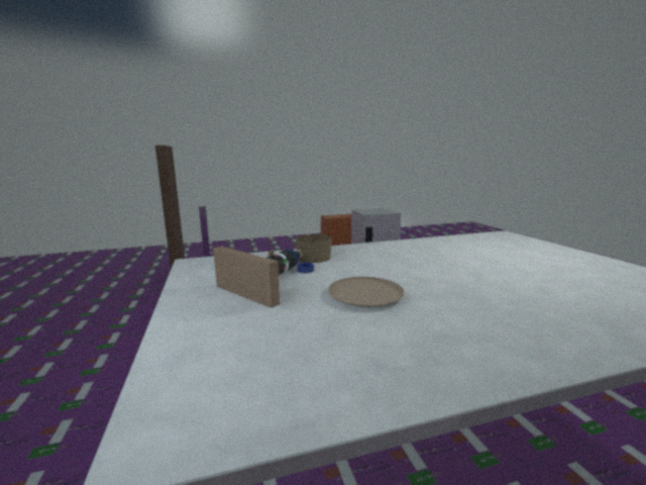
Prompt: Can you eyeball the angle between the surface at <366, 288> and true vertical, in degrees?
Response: 90 deg

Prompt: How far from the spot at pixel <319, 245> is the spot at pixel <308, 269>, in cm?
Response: 12.2 cm

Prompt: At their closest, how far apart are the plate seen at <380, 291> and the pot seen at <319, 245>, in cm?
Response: 21.2 cm

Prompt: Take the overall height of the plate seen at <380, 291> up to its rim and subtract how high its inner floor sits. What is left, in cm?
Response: 1.2 cm

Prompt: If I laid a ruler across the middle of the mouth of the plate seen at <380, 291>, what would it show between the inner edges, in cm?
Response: 19.7 cm

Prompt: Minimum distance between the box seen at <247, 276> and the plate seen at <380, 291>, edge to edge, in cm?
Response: 13.0 cm

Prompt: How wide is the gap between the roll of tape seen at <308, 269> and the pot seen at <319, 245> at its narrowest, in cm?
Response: 5.2 cm

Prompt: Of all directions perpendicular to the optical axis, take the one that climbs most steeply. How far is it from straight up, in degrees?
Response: 14 deg

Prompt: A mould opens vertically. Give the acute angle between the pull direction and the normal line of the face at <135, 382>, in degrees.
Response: 0 deg

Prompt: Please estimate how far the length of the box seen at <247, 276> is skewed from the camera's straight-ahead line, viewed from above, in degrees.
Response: 50 deg

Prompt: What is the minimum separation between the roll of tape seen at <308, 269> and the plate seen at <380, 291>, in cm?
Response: 13.8 cm

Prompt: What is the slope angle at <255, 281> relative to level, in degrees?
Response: 90 deg

